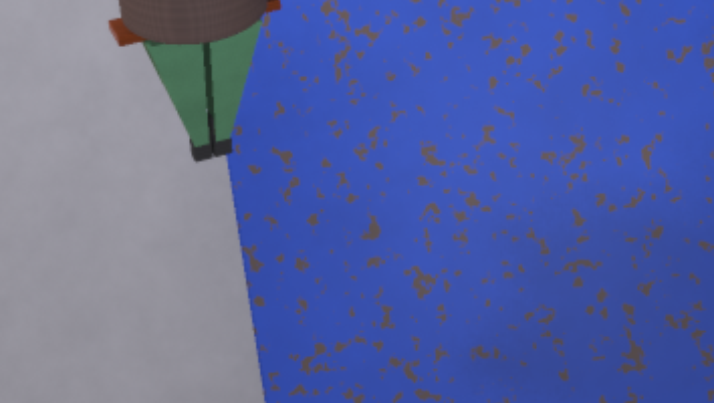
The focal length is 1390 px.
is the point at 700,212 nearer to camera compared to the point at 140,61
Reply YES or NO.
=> YES.
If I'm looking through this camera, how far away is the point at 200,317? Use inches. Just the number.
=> 71.2
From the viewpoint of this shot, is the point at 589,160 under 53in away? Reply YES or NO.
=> YES.
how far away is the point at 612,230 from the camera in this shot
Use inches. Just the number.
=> 33.5
